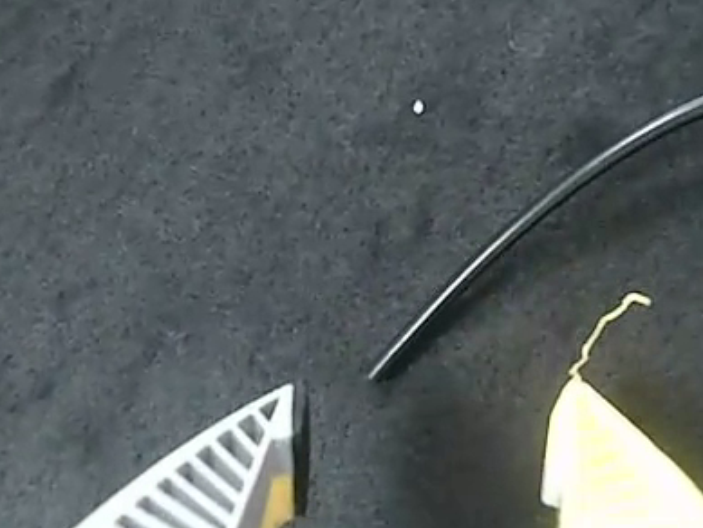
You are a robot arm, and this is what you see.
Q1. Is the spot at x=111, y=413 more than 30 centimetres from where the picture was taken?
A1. no

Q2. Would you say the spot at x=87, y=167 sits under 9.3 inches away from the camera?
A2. yes

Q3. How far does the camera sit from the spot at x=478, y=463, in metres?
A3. 0.14 metres

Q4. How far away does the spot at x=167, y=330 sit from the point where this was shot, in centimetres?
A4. 15 centimetres

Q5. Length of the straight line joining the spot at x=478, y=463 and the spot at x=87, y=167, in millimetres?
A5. 94 millimetres

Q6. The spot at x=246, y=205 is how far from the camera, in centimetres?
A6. 15 centimetres

